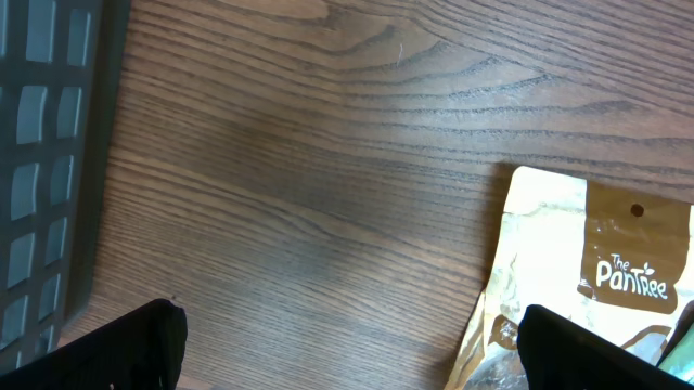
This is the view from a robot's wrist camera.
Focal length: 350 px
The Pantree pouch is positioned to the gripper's right.
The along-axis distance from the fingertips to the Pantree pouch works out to 85 mm.
